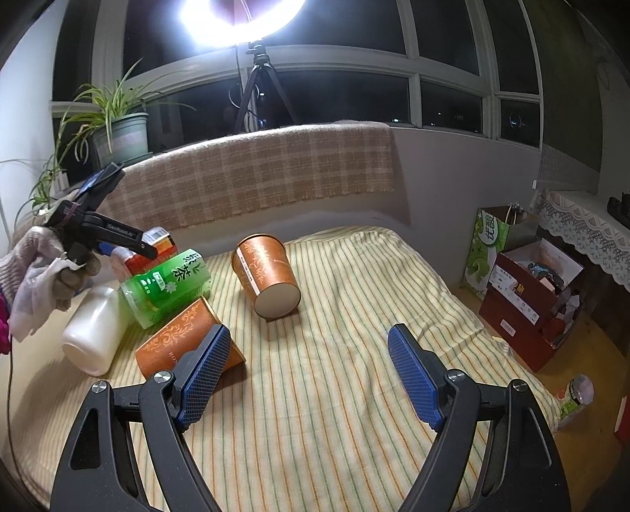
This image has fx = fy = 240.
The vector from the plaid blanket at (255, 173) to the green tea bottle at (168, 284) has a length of 22 cm.
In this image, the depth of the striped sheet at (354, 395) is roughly 17 cm.
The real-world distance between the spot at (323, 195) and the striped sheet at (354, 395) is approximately 33 cm.
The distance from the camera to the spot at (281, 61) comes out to 85 cm.
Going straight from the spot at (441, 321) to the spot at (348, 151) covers 30 cm.
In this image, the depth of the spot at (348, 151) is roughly 39 cm.
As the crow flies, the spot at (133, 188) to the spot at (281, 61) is 97 cm.
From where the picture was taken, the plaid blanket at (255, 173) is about 37 cm away.
